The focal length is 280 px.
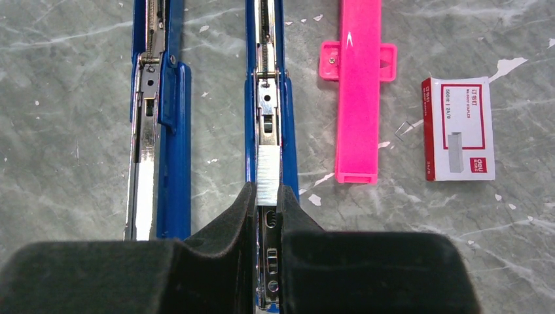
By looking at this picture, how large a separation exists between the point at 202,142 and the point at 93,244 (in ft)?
0.543

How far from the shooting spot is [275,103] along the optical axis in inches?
6.65

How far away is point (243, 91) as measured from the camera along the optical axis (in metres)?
0.198

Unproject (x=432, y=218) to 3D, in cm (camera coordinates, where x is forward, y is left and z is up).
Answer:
(18.7, -9.9, -4.1)

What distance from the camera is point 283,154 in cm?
17.9

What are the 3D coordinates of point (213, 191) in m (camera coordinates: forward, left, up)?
(0.192, 0.047, -0.025)

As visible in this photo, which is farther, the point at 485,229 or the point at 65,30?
the point at 65,30

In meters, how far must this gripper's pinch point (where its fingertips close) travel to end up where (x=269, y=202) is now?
0.032

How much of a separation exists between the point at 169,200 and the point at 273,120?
0.281 feet

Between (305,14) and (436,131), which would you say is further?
(305,14)

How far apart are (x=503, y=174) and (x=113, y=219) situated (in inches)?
10.42

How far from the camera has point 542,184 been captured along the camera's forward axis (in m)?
0.187

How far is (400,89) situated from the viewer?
0.641ft

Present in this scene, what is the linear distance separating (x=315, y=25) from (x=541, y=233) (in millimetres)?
206

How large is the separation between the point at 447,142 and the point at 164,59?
0.610ft

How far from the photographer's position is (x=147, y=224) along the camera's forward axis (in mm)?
162

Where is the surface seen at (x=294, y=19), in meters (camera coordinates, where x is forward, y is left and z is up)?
(0.202, -0.008, 0.098)

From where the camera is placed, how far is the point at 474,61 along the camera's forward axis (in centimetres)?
19.6

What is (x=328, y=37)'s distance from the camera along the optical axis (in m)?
0.200

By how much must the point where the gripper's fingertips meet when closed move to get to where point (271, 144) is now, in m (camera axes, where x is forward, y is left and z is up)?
(0.017, 0.001, 0.025)

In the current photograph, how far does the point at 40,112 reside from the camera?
7.87 inches

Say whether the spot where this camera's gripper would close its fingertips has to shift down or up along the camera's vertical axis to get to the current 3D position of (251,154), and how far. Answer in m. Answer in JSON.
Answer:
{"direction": "up", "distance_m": 0.020}

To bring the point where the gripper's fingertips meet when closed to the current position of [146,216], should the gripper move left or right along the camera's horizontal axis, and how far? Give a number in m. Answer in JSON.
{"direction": "left", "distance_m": 0.073}
